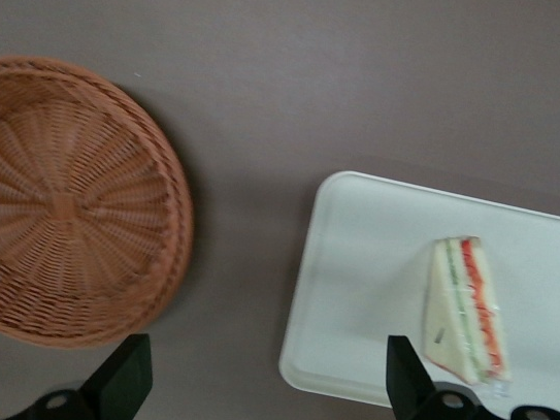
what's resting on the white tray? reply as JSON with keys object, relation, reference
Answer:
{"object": "sandwich", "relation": "on", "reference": "white tray"}
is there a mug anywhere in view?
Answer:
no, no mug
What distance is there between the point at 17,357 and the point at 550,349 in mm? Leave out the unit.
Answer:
638
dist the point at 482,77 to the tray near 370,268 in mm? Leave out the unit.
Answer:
229
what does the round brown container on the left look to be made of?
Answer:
woven wicker
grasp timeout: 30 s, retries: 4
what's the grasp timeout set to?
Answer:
30 s
